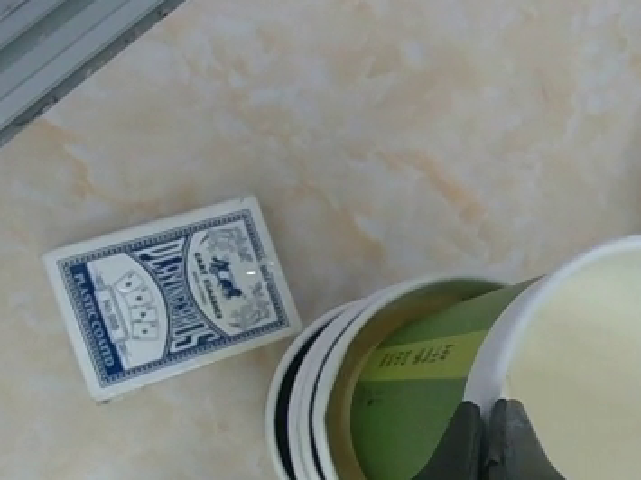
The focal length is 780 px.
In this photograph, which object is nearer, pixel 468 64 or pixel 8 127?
pixel 8 127

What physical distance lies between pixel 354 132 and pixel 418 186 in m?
0.041

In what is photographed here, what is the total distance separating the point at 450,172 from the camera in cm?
40.2

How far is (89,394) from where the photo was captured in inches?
14.06

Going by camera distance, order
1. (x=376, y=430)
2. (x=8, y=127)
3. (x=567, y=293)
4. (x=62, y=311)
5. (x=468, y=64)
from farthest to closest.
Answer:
(x=468, y=64), (x=8, y=127), (x=62, y=311), (x=376, y=430), (x=567, y=293)

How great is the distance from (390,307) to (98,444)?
0.546 feet

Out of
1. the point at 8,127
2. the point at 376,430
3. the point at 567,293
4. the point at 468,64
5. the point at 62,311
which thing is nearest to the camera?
the point at 567,293

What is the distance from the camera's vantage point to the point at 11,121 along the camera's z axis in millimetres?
381

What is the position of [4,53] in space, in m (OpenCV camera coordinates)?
(-0.134, -0.080, 0.388)

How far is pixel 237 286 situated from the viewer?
35.6 cm

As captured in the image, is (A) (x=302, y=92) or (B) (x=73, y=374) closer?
(B) (x=73, y=374)

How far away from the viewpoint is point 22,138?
1.232ft

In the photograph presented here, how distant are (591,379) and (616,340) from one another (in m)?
0.016

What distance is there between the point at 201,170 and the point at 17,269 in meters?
0.088

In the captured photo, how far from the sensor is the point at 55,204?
1.219ft

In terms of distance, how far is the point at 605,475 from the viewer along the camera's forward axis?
0.197 metres

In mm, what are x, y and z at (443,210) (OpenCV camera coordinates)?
(63, -15, 397)

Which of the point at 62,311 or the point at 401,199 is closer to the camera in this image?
the point at 62,311

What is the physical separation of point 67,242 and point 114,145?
0.159ft

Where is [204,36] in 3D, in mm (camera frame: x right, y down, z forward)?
(-51, -94, 397)

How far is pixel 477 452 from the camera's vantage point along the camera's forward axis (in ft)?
0.364

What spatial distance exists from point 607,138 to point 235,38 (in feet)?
0.660

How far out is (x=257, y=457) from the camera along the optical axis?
361mm
